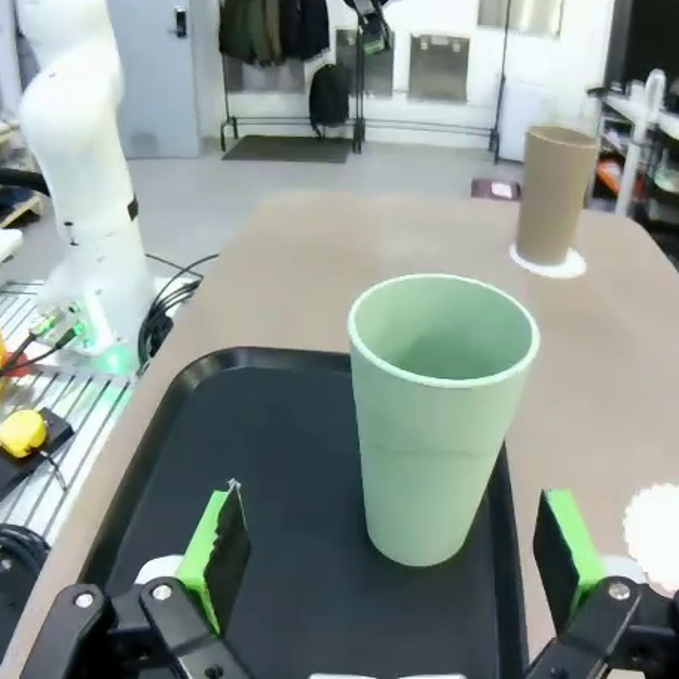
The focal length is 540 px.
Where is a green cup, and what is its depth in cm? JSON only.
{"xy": [440, 415], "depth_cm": 21.8}
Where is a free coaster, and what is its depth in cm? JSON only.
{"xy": [676, 532], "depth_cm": 32.9}
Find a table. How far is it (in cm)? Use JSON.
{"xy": [644, 379], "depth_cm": 46.4}
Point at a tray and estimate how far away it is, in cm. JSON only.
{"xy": [259, 468], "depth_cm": 36.9}
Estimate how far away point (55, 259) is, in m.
2.426
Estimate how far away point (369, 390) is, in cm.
23.0
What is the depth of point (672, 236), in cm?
265.4
